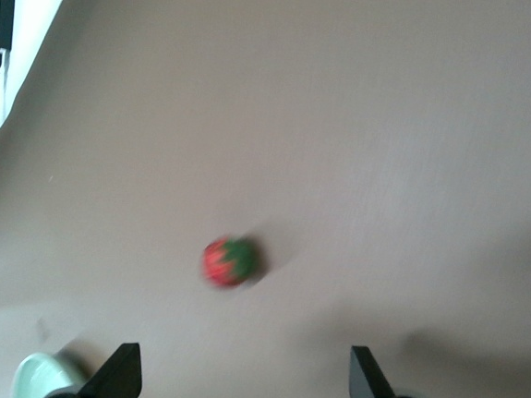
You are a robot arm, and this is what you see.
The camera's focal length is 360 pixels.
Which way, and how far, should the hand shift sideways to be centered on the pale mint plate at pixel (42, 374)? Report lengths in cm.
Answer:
27.2 centimetres left, approximately.
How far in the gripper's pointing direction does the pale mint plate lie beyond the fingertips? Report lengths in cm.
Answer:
Approx. 26.3 centimetres.
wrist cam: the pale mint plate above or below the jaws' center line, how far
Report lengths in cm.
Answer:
You need 16.0 centimetres down.
